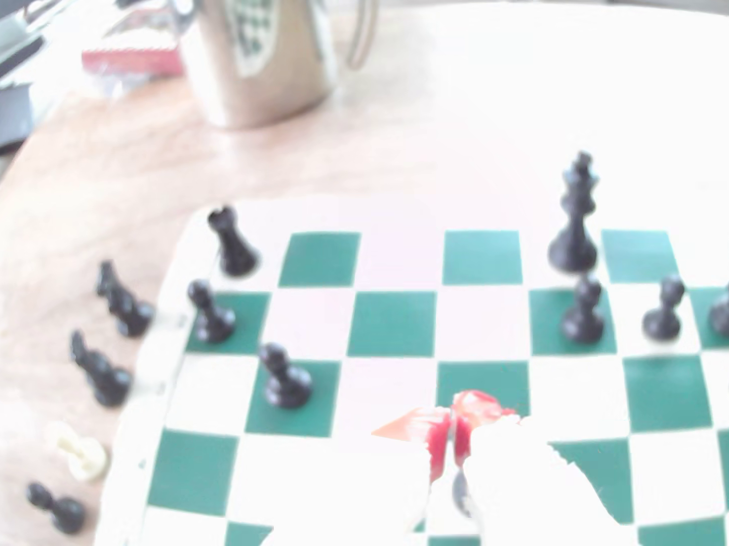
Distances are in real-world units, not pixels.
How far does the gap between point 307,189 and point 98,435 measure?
0.170 meters

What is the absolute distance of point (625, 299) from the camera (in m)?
0.250

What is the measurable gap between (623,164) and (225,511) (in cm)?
26.2

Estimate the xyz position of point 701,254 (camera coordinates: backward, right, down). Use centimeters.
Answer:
(-26.0, 16.0, -1.0)

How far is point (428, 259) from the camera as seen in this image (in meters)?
0.284

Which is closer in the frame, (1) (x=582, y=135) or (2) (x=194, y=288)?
(2) (x=194, y=288)

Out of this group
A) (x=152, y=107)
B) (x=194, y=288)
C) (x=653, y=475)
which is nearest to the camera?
(x=653, y=475)

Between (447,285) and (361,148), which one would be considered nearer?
(447,285)

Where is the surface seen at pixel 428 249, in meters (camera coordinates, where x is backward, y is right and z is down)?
(-0.288, 0.029, -0.011)

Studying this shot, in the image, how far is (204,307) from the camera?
0.847 ft

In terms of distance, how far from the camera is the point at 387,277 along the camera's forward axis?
281 millimetres

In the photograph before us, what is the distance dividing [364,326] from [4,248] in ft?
0.868

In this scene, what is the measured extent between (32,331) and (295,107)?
0.214 m

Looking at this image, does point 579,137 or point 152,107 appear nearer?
point 579,137

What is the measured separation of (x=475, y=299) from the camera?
10.39 inches

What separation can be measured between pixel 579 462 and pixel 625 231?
124 mm

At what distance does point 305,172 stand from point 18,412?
20.7cm

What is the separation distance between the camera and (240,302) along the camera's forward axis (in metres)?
0.284

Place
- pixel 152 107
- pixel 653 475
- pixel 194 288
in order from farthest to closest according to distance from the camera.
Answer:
pixel 152 107, pixel 194 288, pixel 653 475

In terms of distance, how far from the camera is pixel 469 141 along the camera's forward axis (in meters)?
0.340

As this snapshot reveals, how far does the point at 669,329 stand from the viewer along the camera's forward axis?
228 mm

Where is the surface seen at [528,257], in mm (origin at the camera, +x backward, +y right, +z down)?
(-275, 74, -7)

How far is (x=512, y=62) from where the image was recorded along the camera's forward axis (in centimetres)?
39.5
